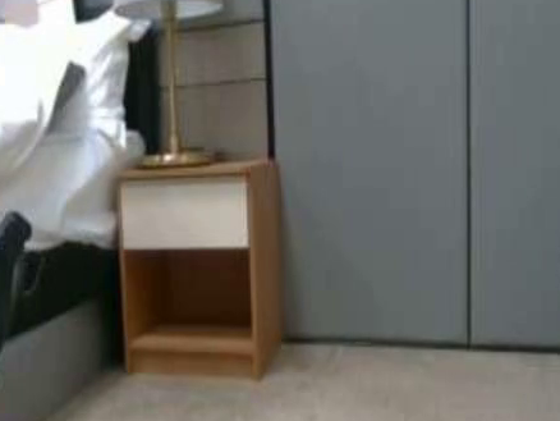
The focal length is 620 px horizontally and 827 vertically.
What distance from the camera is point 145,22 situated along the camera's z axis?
1.796 m

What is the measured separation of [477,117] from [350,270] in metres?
0.453

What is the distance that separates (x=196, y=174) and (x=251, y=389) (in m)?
0.414

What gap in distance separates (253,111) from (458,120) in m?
0.556

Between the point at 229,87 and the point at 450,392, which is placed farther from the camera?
the point at 229,87

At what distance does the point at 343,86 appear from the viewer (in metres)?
1.740

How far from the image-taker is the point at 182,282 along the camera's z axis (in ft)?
6.106

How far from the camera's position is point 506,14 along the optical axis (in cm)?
162.2

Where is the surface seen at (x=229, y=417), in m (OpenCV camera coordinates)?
(-0.108, 0.336, 1.335)

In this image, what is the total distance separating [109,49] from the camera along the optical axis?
170.6 cm

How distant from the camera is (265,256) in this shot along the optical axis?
64.33 inches

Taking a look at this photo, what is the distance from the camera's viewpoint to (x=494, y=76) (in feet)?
5.379

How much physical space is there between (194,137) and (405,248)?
65.1 centimetres

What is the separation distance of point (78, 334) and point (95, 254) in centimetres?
17.4

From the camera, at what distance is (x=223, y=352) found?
158.2 cm

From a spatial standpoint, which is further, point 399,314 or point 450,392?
point 399,314

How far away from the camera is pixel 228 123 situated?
1.822 m

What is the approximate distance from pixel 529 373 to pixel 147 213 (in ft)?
3.201

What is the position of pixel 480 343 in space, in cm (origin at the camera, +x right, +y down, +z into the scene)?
(53.8, 27.0, 169.6)

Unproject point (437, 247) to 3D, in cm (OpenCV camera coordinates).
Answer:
(42.5, 7.6, 170.7)
